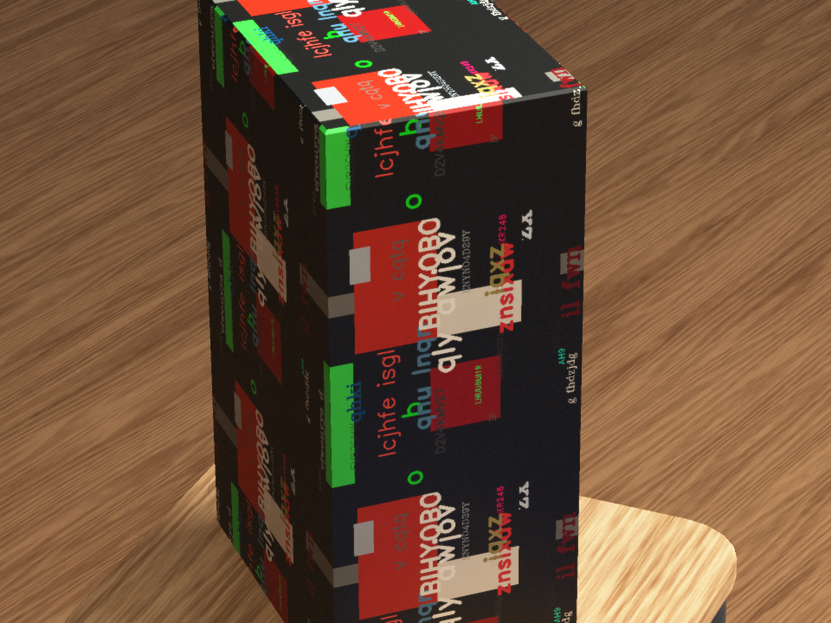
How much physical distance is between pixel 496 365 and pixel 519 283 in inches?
0.87

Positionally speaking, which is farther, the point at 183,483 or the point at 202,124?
the point at 183,483

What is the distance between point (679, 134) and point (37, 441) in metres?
0.411

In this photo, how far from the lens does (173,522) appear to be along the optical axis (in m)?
0.933

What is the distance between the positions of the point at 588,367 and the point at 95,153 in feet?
1.032

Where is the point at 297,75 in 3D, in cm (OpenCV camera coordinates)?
(-2.8, -5.6, 81.0)

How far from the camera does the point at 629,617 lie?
89.0 cm

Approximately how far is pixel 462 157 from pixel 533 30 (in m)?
0.999

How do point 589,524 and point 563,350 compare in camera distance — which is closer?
point 563,350

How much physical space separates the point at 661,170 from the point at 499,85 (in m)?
0.844

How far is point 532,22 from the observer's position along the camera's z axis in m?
1.800

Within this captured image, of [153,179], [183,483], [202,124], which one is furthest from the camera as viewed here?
[153,179]

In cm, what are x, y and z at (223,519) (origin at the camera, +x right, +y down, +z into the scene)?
(-5.2, 5.6, 92.5)

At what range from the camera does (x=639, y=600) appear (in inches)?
35.34

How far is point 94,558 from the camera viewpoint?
1338 mm

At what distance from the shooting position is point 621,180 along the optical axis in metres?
1.633

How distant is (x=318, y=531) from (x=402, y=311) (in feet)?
0.219

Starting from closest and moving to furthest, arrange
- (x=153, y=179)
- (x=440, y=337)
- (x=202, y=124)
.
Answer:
(x=440, y=337), (x=202, y=124), (x=153, y=179)

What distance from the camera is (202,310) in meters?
1.519

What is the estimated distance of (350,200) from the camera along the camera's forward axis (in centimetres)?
79.3

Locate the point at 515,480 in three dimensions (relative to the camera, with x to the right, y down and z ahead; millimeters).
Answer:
(25, 42, 847)

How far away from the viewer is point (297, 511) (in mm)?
858
